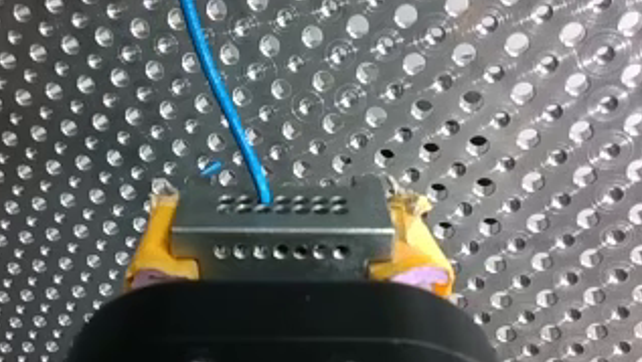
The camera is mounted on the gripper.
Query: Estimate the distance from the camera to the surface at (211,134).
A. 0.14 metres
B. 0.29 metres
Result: B. 0.29 metres
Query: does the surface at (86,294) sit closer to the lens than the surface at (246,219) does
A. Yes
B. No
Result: B. No
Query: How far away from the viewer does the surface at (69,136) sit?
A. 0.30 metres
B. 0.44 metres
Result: A. 0.30 metres
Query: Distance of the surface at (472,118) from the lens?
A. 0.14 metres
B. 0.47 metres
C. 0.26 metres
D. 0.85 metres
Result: C. 0.26 metres
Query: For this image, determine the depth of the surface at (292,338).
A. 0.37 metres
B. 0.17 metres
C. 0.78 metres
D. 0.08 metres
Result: D. 0.08 metres
